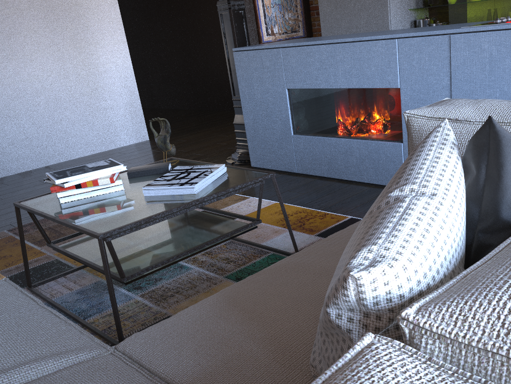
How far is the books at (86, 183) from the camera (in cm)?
221.7
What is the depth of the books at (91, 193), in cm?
225.4
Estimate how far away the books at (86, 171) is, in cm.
222.3
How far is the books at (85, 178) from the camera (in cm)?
222.9
